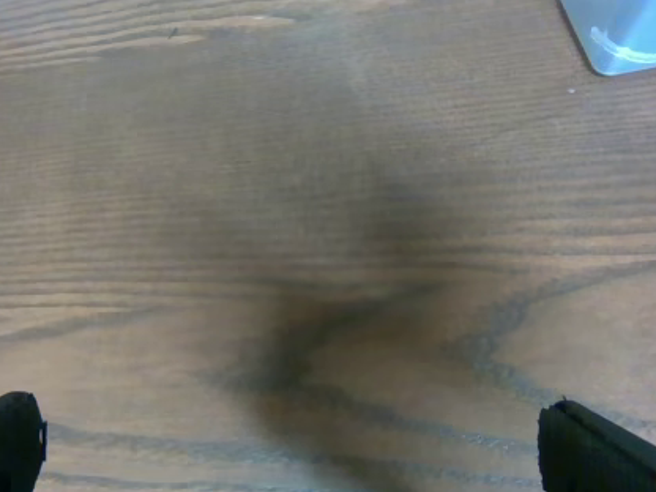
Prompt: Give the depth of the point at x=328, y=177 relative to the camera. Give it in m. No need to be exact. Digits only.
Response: 0.28

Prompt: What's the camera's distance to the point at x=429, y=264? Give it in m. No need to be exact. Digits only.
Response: 0.26

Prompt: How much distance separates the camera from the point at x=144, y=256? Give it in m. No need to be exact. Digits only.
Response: 0.28

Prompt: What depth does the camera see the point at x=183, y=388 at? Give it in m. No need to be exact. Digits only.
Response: 0.25

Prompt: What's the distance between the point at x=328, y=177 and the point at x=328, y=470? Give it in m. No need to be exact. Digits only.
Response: 0.15

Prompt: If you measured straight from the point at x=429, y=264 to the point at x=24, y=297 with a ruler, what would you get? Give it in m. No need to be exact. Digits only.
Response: 0.23

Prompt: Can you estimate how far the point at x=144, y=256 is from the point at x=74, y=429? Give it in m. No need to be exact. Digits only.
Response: 0.10

